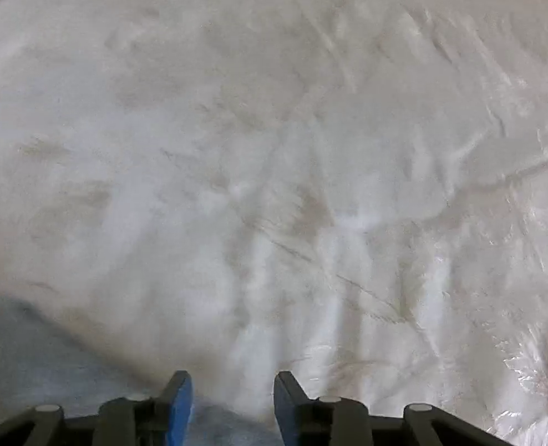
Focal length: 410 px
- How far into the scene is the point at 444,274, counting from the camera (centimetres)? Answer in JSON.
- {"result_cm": 17.7}
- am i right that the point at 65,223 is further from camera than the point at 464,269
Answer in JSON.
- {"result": true}
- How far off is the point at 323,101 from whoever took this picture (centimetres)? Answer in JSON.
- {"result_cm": 26.6}
